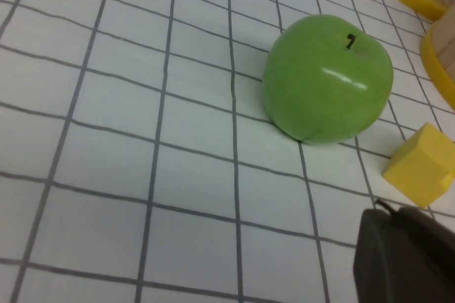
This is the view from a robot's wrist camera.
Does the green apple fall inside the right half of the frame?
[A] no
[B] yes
B
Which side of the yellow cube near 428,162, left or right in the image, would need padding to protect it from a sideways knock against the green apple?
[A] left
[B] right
A
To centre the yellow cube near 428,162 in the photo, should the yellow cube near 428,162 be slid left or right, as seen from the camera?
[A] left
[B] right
A
